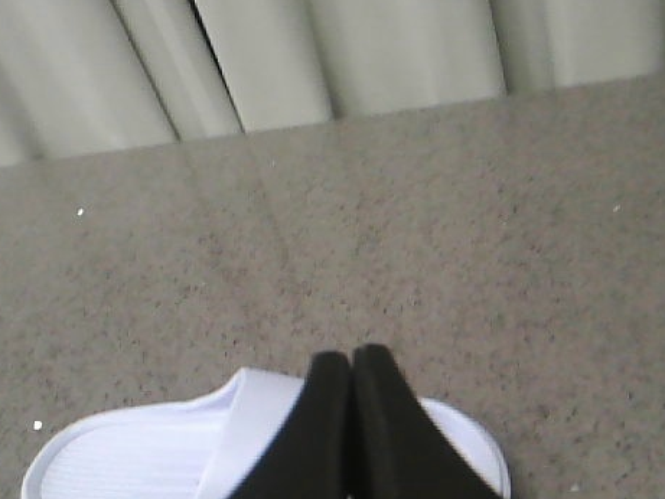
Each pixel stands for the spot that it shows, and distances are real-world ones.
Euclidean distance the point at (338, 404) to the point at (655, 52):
24.4 in
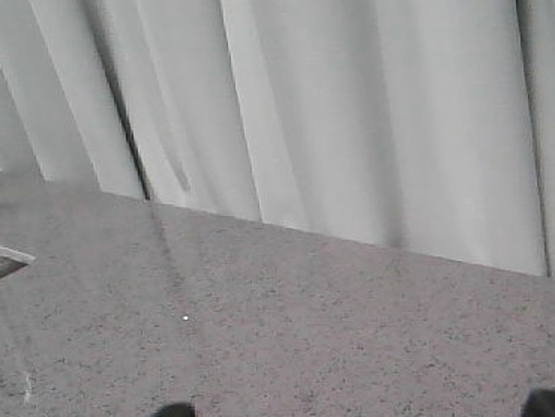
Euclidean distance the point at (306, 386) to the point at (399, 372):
2.9 in
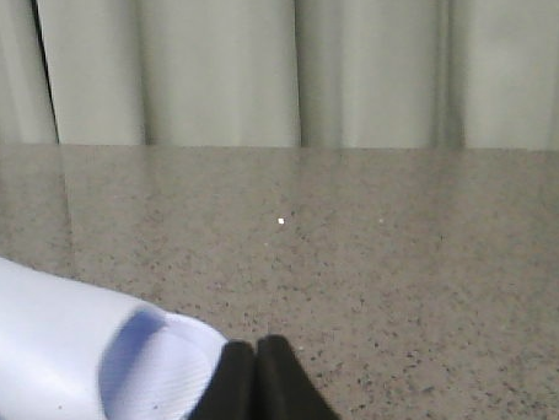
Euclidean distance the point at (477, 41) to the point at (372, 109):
4.6 in
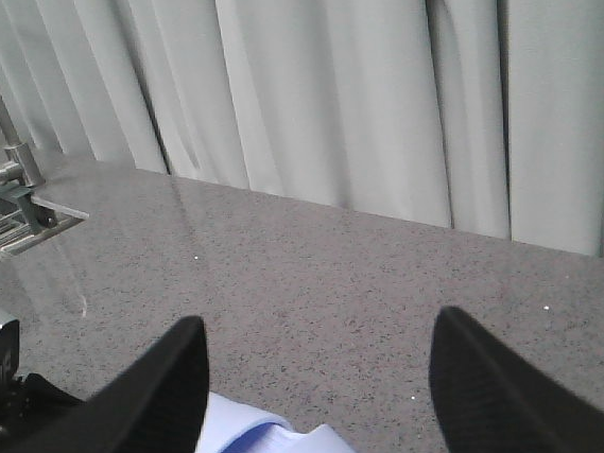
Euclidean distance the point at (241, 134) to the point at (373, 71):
10.5 in
